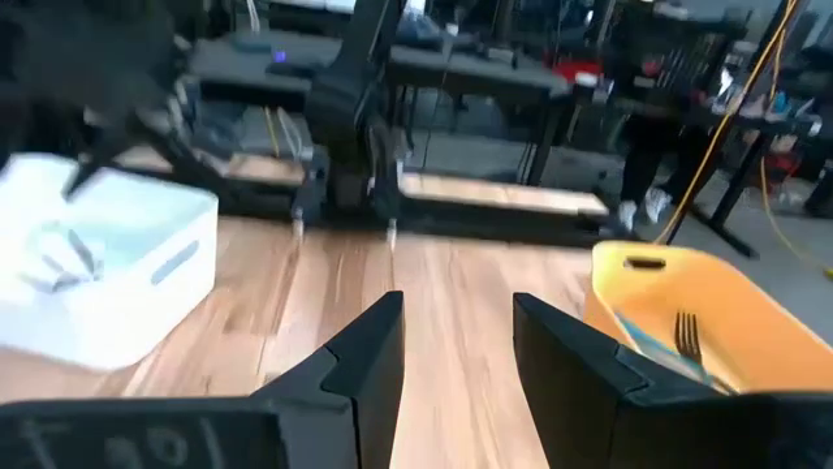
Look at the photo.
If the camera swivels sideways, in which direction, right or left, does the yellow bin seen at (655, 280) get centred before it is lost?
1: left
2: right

2: right

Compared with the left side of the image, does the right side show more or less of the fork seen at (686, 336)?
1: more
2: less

1: more

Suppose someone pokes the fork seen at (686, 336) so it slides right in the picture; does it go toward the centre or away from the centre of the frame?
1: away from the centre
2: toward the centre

1: away from the centre

